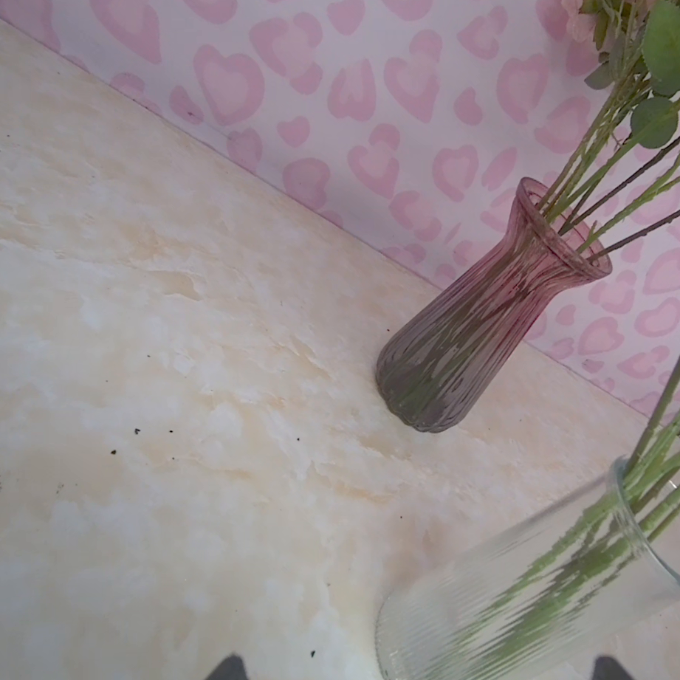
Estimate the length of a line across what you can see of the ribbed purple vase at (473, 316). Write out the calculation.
Actual size ≈ 20.9 cm
Edge pixels: (386, 403), (558, 234)
Size in pixels = sqrt((558 - 386)^2 + (403 - 234)^2) = 241 px
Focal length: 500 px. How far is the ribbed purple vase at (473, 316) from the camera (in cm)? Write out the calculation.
Depth = focal length * actual size / size in pixels = 500 * 20.9 / 241 = 43.4 cm
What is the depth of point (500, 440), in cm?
56.2
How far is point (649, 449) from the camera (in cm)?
23.2
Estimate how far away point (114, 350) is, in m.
0.34
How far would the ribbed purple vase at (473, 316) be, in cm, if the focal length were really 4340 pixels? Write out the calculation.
Depth = focal length * actual size / size in pixels = 4340 * 20.9 / 241 = 376.4 cm
